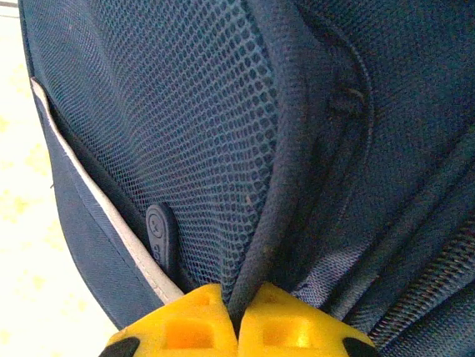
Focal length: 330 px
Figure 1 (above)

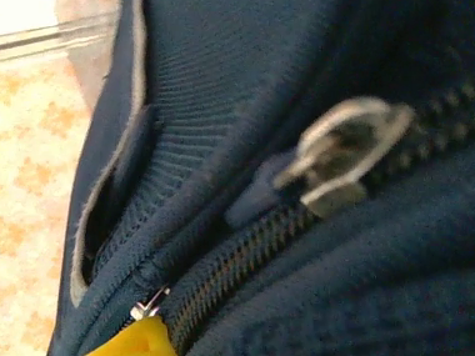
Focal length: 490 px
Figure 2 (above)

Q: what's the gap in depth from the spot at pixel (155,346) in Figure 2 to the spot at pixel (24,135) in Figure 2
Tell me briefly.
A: Roughly 61.8 cm farther from the camera.
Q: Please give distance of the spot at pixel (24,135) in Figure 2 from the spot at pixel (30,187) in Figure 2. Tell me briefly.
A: roughly 7.9 cm
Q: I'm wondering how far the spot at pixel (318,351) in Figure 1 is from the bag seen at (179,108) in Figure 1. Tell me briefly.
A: 6.7 cm
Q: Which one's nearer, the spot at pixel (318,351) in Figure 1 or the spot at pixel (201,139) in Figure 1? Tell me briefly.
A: The spot at pixel (318,351) in Figure 1 is closer to the camera.
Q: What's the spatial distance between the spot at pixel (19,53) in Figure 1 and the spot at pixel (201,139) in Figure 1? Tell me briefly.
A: Roughly 64.9 cm in a straight line.
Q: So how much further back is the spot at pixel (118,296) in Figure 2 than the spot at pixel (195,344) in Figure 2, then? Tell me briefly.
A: Roughly 3.1 cm.
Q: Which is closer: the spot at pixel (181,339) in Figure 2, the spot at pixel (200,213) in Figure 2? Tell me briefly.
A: It looks like the spot at pixel (181,339) in Figure 2 is nearer.
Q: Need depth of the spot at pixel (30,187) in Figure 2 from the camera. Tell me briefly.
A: Roughly 69.2 cm from the viewpoint.
